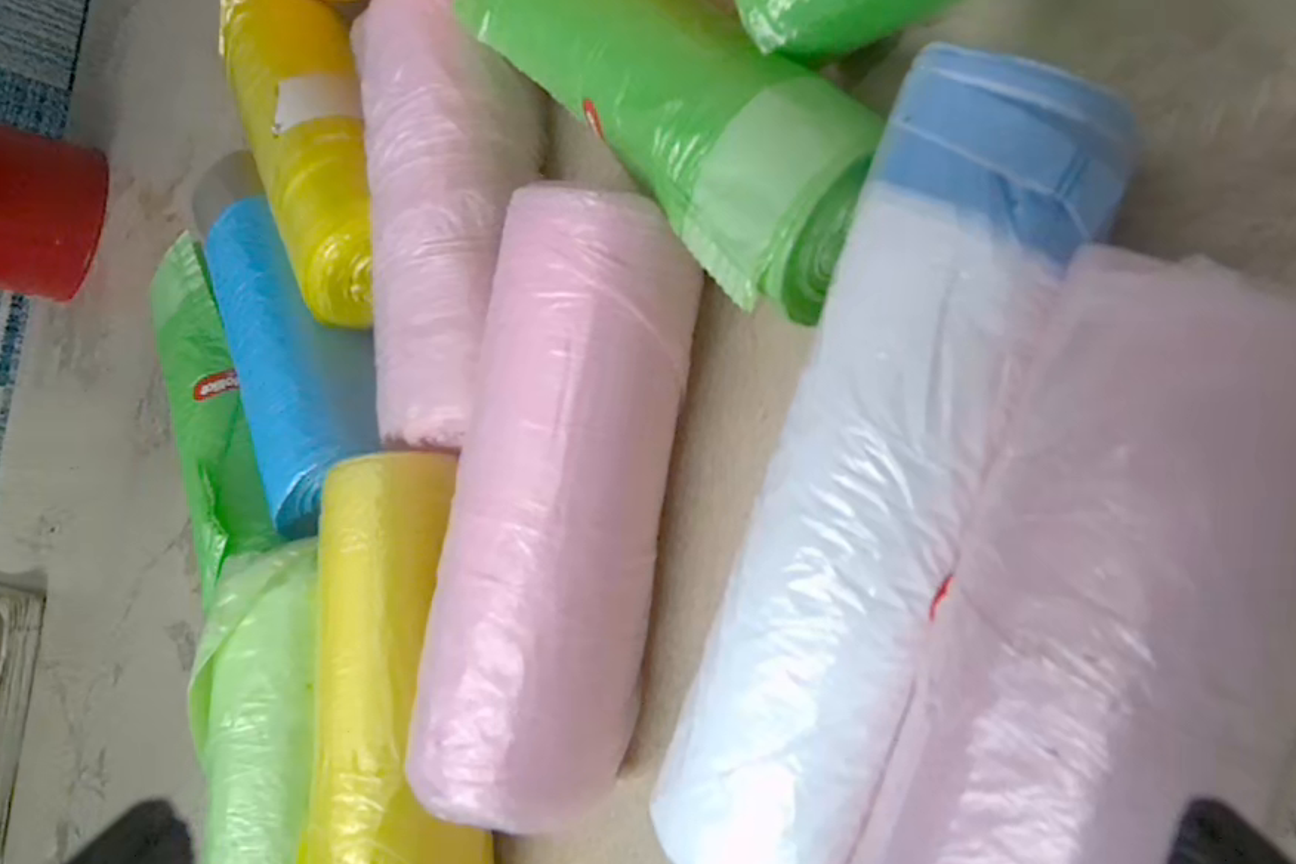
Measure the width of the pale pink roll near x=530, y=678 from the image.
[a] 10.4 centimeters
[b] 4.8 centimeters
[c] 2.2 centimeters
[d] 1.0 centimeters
b
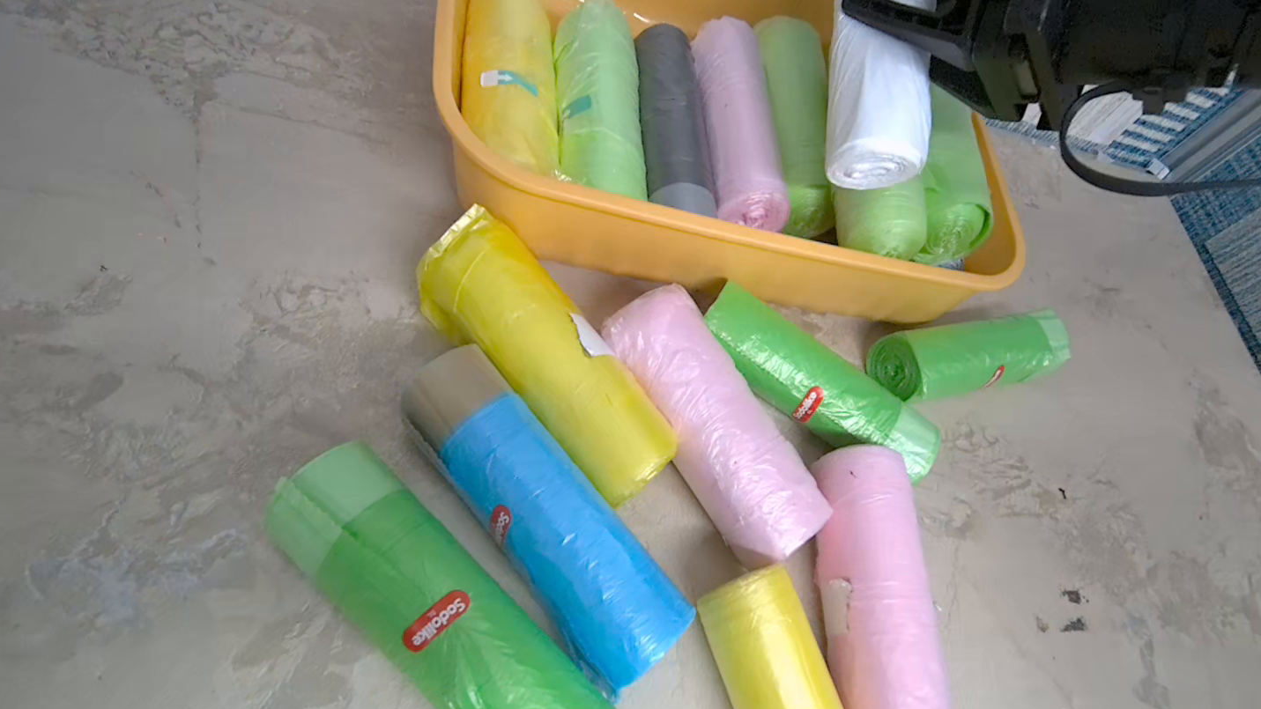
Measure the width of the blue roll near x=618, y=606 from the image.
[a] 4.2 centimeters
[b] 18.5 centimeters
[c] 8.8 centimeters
a
